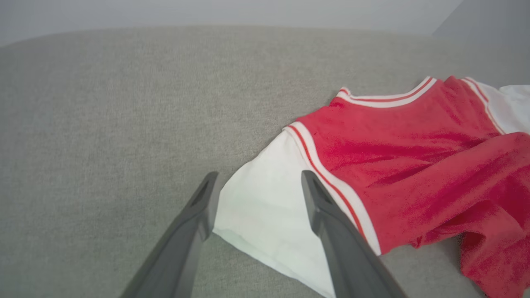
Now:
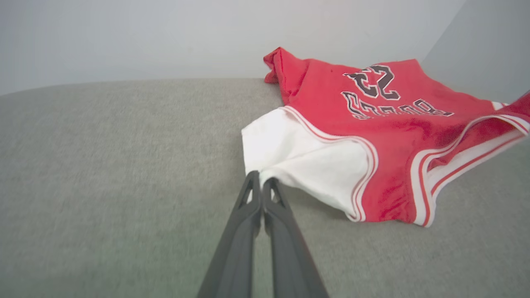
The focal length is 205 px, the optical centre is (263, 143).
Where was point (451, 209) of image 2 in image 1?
hidden
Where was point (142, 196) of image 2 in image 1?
[157, 153]
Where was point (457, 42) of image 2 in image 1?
out of view
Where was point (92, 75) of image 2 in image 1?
[91, 17]
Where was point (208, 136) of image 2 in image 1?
[214, 96]
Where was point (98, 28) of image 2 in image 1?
out of view
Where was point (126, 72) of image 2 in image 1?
[125, 13]
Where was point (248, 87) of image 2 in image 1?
[254, 40]
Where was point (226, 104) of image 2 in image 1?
[231, 61]
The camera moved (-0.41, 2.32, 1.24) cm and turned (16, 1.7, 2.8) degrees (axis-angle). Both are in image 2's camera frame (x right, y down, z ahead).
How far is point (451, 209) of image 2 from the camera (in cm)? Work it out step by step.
In image 1: hidden, so can't triangulate
Estimated depth ≈ 19.8 cm
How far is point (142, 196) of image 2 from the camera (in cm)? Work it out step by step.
In image 1: (157, 153)
Lens distortion: small
Corrected for the turn = (157, 153) rotated by (-16, -1.7, -2.8) degrees = (145, 219)
Shift in y = 219 - 196 = 23 px
Pixels from centre = 219 - 143 = 76 px
Depth = (focal length * move down - pixels from centre * move ahead) / shift = (205 * 2.32 - 76 * 1.24) / 23 = (475.6 - 94.24) / 23 = 381.36 / 23 = 16.6 cm
